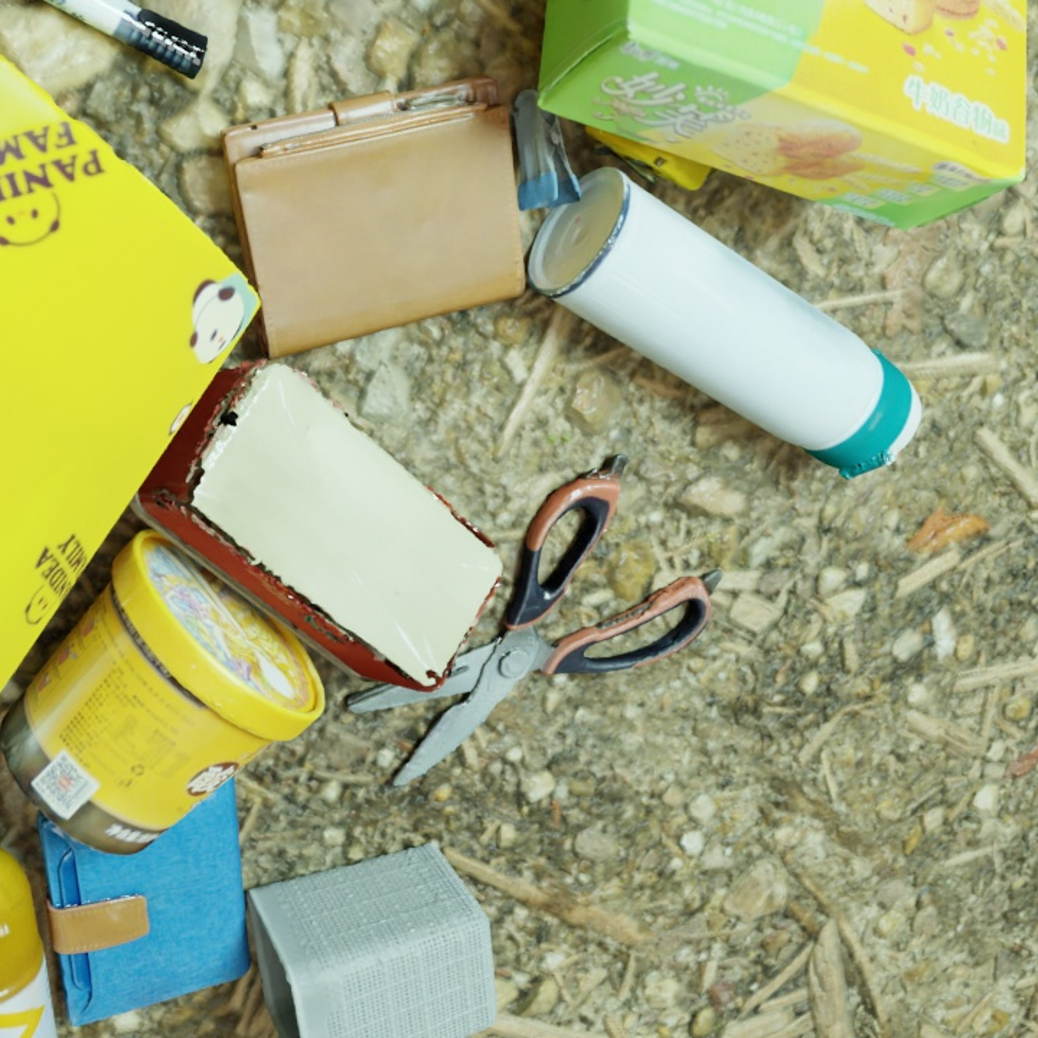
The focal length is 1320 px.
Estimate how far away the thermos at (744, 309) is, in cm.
66.5
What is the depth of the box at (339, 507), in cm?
61.6
